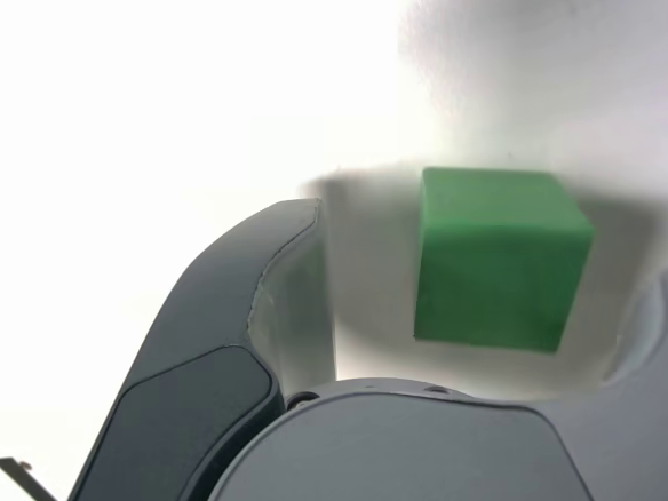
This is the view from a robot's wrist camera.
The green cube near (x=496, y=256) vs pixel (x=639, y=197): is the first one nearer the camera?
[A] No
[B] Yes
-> [B]
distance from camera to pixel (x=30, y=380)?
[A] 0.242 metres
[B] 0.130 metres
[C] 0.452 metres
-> [A]
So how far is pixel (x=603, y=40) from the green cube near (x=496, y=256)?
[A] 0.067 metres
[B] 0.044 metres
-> [A]
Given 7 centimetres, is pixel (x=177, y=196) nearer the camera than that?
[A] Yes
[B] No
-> [B]
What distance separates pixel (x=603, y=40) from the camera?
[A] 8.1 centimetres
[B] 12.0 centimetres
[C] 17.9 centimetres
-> [B]
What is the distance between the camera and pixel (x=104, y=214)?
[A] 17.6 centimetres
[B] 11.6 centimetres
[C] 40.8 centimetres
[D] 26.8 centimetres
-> [A]
